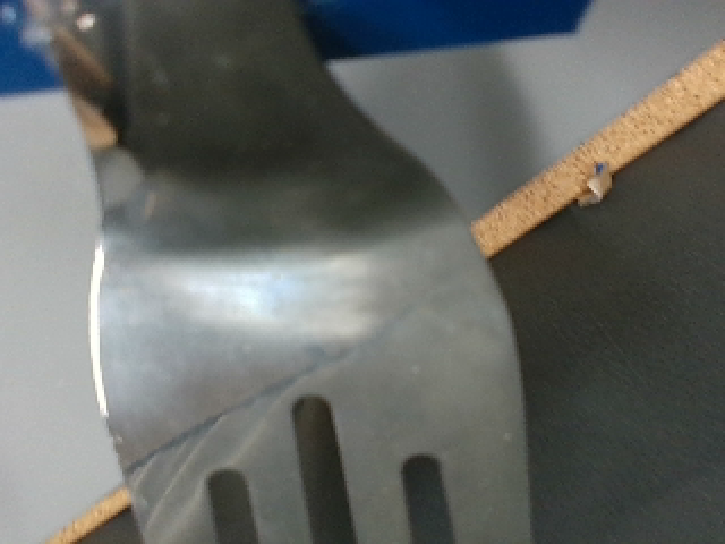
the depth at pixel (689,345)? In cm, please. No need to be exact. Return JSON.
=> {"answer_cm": 27}
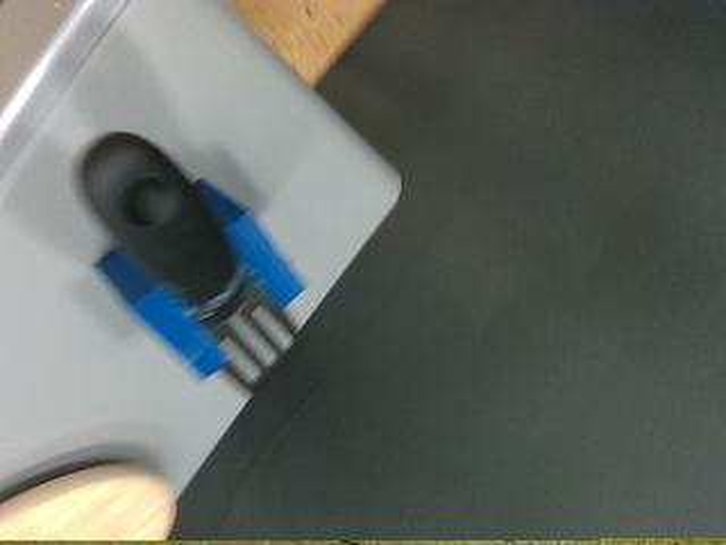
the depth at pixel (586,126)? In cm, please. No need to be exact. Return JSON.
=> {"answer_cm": 49}
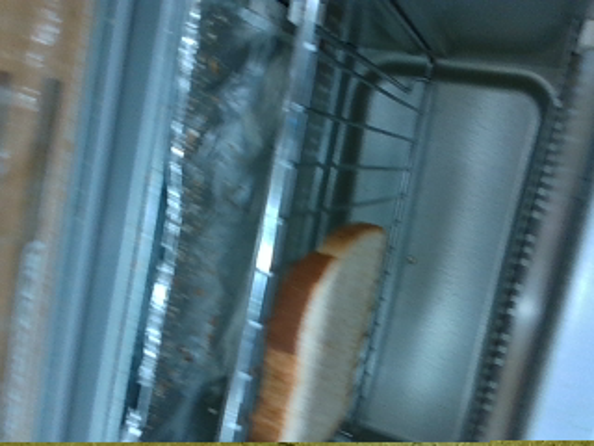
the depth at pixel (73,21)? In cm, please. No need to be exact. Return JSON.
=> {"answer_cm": 19}
